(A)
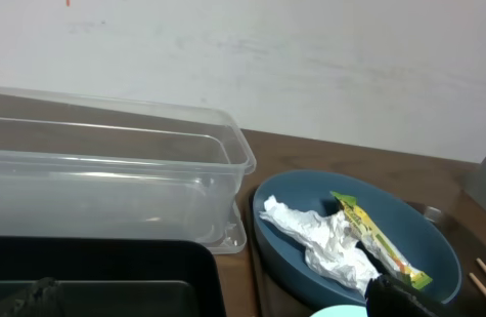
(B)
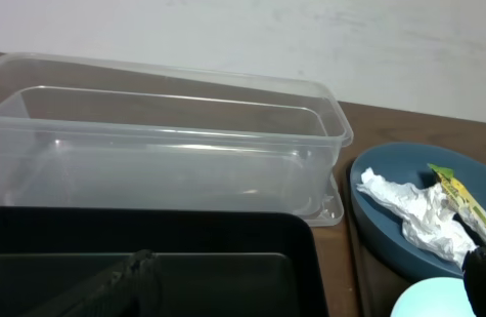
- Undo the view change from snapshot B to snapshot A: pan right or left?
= left
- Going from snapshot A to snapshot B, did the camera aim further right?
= no
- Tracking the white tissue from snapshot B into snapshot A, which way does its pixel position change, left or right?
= left
